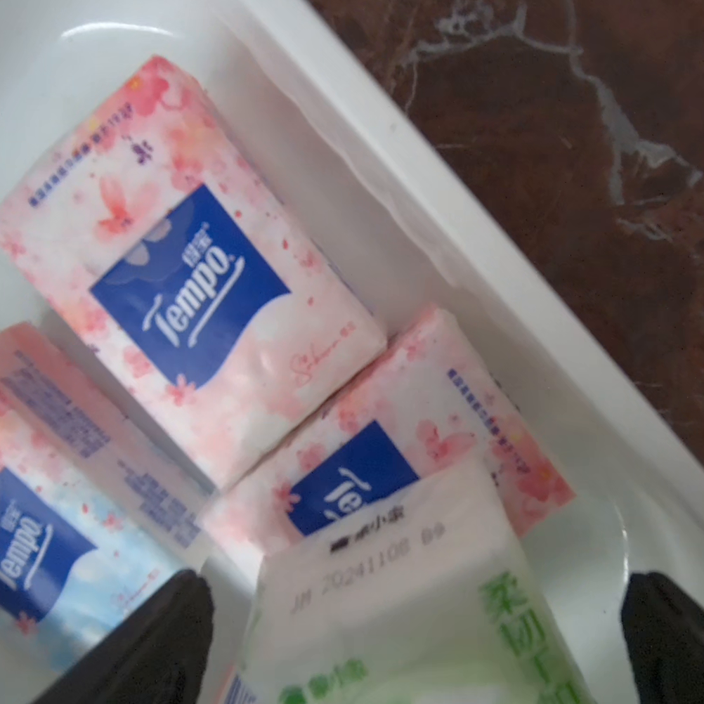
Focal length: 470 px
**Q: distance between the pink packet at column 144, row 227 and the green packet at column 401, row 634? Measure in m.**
Straight line: 0.087 m.

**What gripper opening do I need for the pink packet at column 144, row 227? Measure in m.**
0.050 m

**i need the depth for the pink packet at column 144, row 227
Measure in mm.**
About 97 mm from the camera.

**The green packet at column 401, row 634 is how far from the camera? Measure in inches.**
I'd say 3.1 in.

